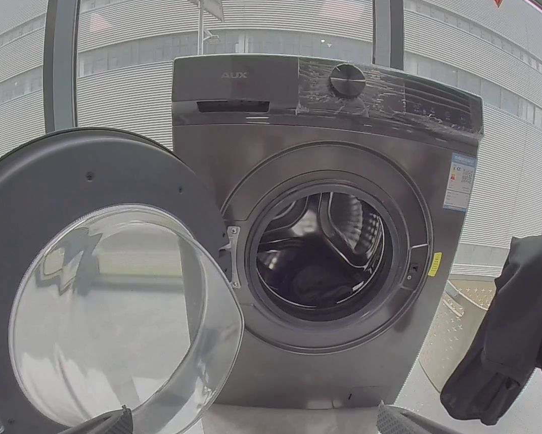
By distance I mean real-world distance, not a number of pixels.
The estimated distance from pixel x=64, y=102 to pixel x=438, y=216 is 150 centimetres.
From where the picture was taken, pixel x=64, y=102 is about 102 centimetres away.
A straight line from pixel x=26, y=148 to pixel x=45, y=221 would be 7 centimetres long.
